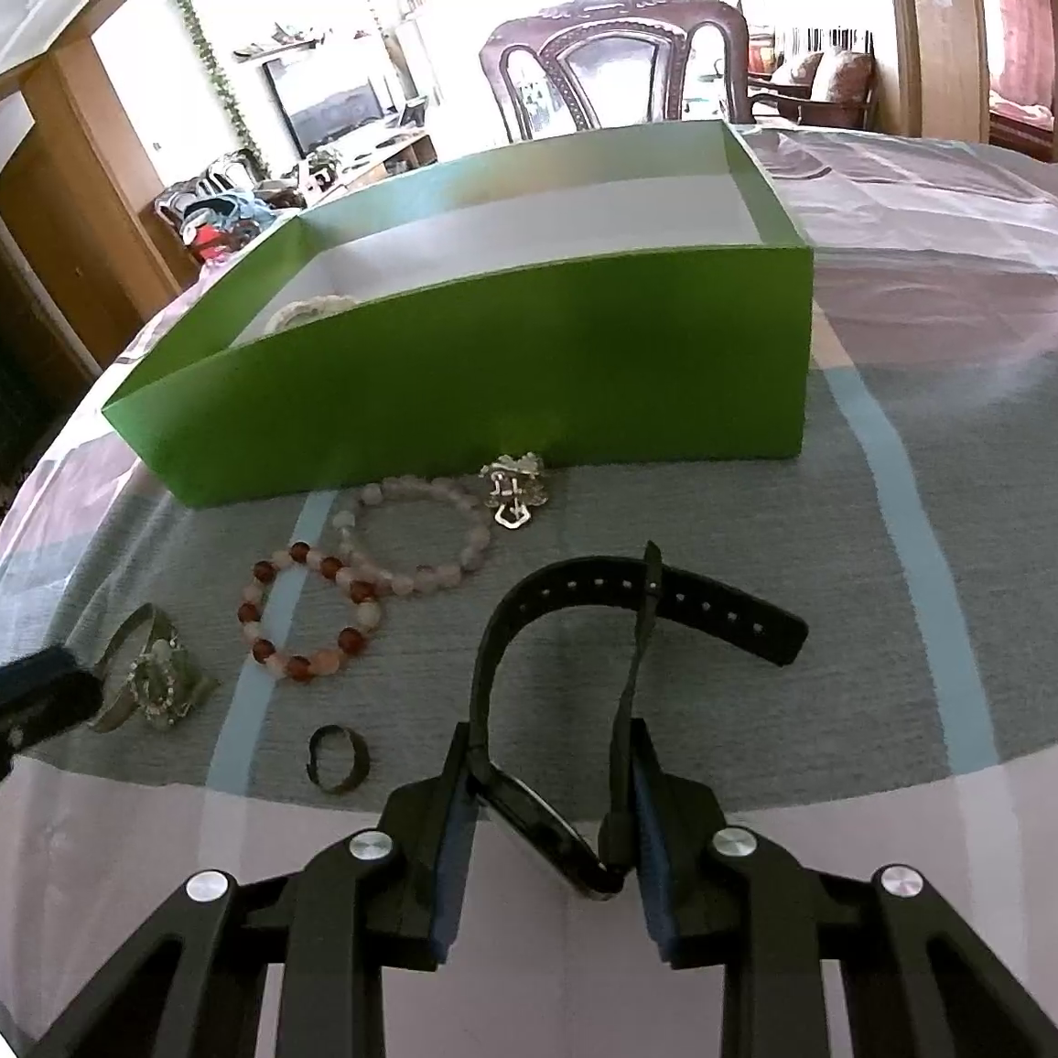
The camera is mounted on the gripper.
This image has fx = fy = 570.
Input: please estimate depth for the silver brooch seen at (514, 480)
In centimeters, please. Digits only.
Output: 17.1
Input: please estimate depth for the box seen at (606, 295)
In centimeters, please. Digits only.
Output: 12.6
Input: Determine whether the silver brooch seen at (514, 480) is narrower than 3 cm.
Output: Yes
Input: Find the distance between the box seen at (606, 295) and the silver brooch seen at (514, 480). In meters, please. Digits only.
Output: 0.065
